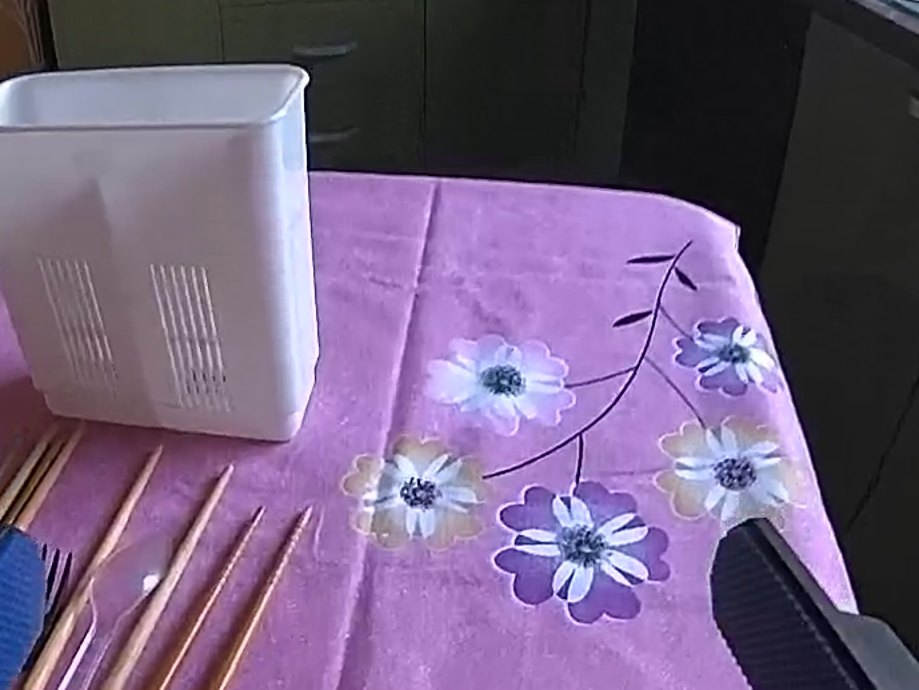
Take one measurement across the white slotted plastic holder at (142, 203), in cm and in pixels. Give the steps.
Real size ≈ 16.2 cm
Edges: (129, 70), (142, 425)
Size in pixels = sqrt((142 - 129)^2 + (425 - 70)^2) = 355 px
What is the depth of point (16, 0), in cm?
157.5
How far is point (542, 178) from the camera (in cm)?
209.1
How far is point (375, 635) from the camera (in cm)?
28.6
